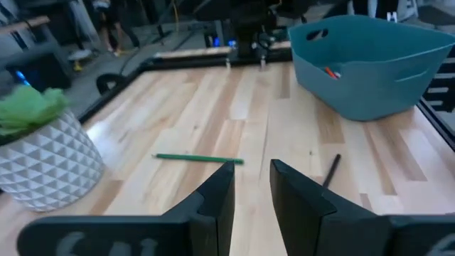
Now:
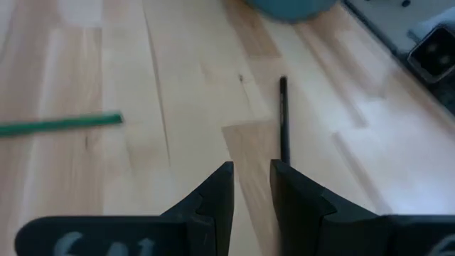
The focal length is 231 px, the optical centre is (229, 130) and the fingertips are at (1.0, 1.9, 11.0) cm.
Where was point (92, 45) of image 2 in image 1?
[239, 129]
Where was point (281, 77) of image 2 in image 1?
[338, 154]
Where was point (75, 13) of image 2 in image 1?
[236, 113]
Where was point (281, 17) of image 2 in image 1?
[353, 118]
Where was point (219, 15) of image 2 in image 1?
[311, 115]
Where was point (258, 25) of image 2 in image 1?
[335, 123]
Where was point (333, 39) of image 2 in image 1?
[396, 135]
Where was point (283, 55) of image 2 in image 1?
[346, 143]
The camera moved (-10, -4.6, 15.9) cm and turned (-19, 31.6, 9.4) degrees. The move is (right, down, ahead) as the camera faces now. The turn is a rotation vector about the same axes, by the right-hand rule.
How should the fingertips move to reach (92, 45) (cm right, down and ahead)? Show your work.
In image 1: (239, 129)
Lens distortion: small
Without the rotation = (239, 129) rotated by (19, -31.6, -9.4) degrees = (88, 52)
Shift in y = 52 - 45 = 7 px, too small to triangulate
Depth ≈ 22.1 cm
Right of the camera ≈ -13.4 cm
Down from the camera ≈ -8.2 cm
From the fingertips = (right, down, depth) - fingertips = (-13.4, -8.2, 22.1) - (1.0, 1.9, 11.0) = (-14.4, -10.1, 11.1) cm
Is that point where the fingertips would close? no
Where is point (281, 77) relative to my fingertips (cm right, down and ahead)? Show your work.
In image 1: (338, 154)
Lens distortion: small
Without the rotation = (338, 154) rotated by (19, -31.6, -9.4) degrees = (200, 69)
Shift in x = 200 - 281 = -81 px
Pixels from centre = 200 - 229 = -29 px
Depth = (focal length · move right - pixels from centre · move ahead) / shift = (231 · (-10) - (-29) · 15.9) / (-81) = (-2310 - (-461.1)) / (-81) = -1848.9 / (-81) = 22.8 cm
Right of the camera = (x - centre x) · depth / focal length = (281 - 229) · 22.8 / 231 = 5.1 cm
Down from the camera = (y - centre y) · depth / focal length = (77 - 130) · 22.8 / 231 = -5.2 cm
From the fingertips = (right, down, depth) - fingertips = (5.1, -5.2, 22.8) - (1.0, 1.9, 11.0) = (4.1, -7.1, 11.8) cm
Is that point where the fingertips would close? no
